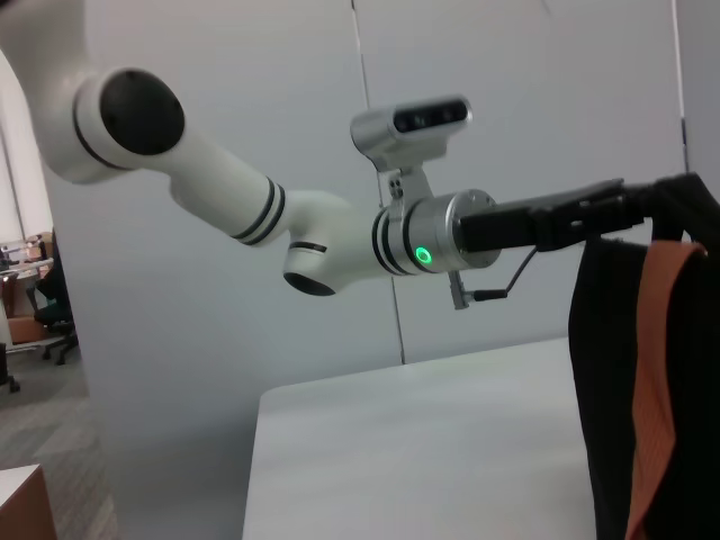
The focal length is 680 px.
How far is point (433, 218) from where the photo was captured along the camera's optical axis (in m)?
0.47

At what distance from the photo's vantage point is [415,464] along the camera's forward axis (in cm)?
58.3

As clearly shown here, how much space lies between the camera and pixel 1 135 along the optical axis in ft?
16.50

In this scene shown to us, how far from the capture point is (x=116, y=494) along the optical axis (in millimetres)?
872

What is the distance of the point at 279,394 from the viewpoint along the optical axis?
0.83 m

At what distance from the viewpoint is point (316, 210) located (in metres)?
0.56

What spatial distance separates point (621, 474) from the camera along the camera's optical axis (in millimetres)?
346

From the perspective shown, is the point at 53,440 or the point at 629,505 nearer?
the point at 629,505

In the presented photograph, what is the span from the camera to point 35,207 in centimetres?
514.5

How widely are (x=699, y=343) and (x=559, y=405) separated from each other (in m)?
0.39

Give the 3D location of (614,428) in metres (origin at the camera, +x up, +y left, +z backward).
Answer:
(-0.079, -0.124, -0.345)

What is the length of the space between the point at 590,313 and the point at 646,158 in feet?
2.02

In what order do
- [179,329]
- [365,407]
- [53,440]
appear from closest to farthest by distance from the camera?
[365,407], [179,329], [53,440]

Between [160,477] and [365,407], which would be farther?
[160,477]

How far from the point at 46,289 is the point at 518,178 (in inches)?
186.25

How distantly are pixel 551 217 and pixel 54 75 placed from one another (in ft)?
1.09

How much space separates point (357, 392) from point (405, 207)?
36.1 cm

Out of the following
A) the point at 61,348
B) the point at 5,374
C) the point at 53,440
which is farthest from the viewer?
the point at 61,348

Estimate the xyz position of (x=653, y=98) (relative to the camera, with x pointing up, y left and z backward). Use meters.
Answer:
(0.221, -0.363, -0.877)

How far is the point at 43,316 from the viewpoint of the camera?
15.969 feet

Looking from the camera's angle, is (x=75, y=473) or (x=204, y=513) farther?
(x=75, y=473)

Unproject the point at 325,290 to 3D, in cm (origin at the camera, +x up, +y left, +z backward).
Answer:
(-1.6, 3.6, -57.6)

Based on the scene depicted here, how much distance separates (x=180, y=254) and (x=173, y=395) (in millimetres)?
179
